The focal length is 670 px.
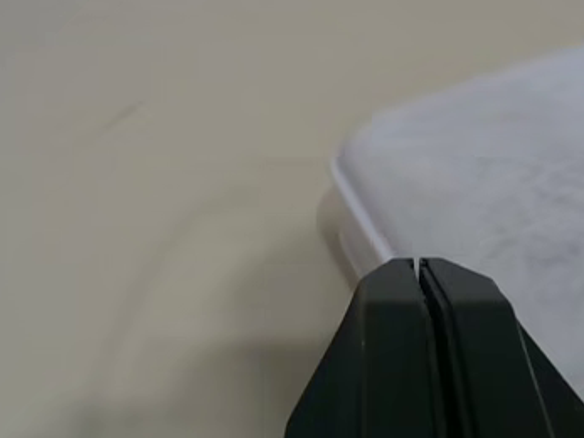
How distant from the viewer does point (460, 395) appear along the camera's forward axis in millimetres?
63

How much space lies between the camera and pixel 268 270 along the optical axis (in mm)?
154

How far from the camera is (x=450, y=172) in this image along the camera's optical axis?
12.6 centimetres

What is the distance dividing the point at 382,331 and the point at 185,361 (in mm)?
79

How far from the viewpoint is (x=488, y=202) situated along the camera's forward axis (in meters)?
0.120

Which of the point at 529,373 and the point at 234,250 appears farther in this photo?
the point at 234,250

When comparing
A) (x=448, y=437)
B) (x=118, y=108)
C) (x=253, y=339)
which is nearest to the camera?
(x=448, y=437)

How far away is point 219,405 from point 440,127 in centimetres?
7.2

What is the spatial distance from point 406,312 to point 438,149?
63 millimetres

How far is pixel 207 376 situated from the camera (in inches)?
5.41

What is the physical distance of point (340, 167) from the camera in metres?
0.137

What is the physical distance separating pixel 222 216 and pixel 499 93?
73mm

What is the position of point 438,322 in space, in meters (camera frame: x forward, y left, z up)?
(0.075, -0.017, -0.012)

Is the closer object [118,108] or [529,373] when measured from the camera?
[529,373]

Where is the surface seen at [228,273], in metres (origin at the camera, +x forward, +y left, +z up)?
(0.156, 0.014, -0.013)

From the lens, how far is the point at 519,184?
12.1 centimetres

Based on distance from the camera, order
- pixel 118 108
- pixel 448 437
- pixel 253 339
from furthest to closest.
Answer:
pixel 118 108 → pixel 253 339 → pixel 448 437

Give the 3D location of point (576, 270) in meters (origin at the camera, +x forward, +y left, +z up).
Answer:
(0.106, -0.047, -0.009)

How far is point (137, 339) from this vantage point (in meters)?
0.149

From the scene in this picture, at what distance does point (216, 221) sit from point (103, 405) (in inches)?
2.05

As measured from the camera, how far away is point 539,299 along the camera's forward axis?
0.104 m
